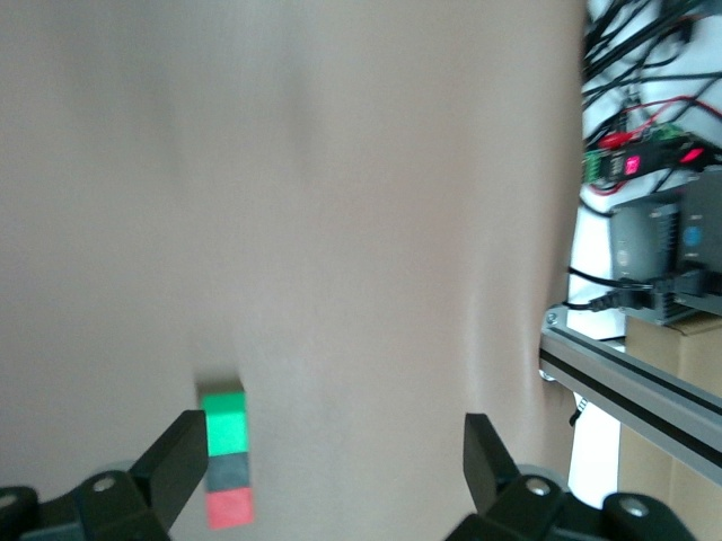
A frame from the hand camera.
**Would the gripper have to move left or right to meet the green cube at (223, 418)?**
The answer is left.

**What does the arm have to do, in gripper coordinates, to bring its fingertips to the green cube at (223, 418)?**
Shift 4.4 in left, 3.2 in down and 8.2 in forward.

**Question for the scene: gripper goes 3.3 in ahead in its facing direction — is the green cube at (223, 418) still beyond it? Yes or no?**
Yes

